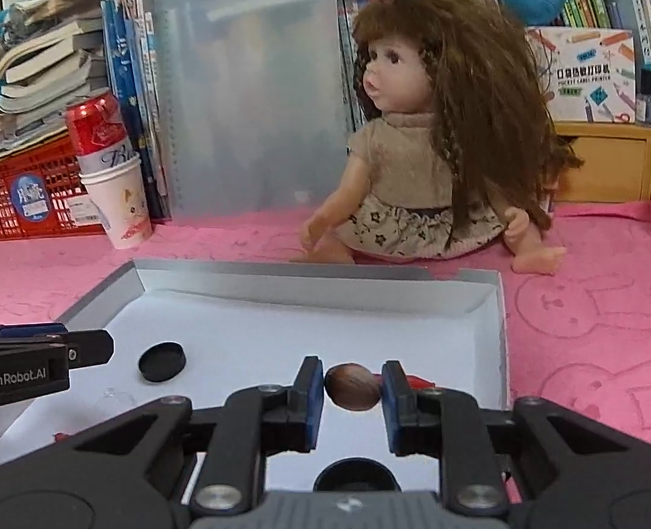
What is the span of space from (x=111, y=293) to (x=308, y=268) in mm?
169

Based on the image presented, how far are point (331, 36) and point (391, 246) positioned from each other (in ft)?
0.722

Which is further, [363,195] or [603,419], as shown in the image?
[363,195]

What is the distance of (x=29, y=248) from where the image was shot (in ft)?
1.838

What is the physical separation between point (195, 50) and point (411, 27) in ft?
0.908

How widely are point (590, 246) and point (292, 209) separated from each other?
0.984 feet

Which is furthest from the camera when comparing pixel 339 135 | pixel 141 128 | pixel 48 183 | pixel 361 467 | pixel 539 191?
pixel 48 183

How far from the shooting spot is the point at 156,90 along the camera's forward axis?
18.76 inches

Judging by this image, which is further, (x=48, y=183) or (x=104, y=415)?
(x=48, y=183)

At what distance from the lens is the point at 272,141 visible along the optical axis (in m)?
0.465

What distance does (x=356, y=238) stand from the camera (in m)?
0.370

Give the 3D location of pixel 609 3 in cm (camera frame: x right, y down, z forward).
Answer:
(30.0, -28.2, 34.6)

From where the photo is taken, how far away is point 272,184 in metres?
0.478

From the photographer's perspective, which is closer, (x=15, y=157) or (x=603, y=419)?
(x=603, y=419)

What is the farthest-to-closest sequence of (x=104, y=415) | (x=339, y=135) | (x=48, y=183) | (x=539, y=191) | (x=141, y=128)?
(x=48, y=183) → (x=141, y=128) → (x=339, y=135) → (x=539, y=191) → (x=104, y=415)

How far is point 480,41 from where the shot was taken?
26.8 centimetres

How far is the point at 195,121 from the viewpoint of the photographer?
0.480 meters

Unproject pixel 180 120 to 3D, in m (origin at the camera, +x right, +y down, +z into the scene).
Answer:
(-0.170, -0.167, 0.484)

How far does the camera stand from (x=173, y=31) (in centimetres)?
44.7

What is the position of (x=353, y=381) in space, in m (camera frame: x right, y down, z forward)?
(0.009, 0.037, 0.138)

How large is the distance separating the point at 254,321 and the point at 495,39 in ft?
0.869

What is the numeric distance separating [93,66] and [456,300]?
0.482 meters

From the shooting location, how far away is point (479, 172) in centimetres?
31.8
